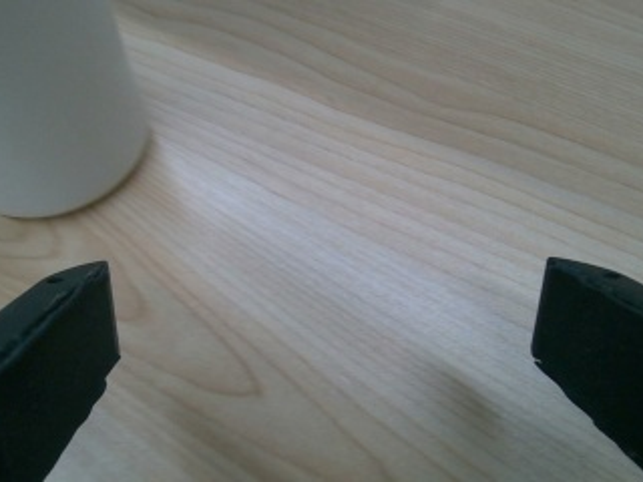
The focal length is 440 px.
**Question:** Estimate the distance from the camera to the point at [447, 189]. (Unit: meters) Round it. Format: JSON
**Answer:** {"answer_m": 0.15}

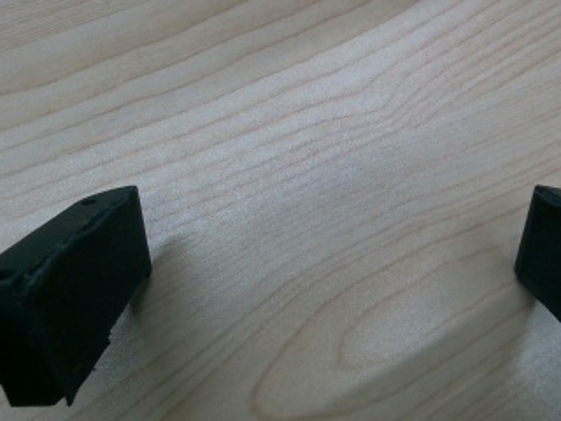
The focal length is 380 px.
**Question:** Estimate the distance from the camera to the point at [388, 171]. (Unit: meters) Round it. Format: JSON
**Answer:** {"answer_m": 0.11}

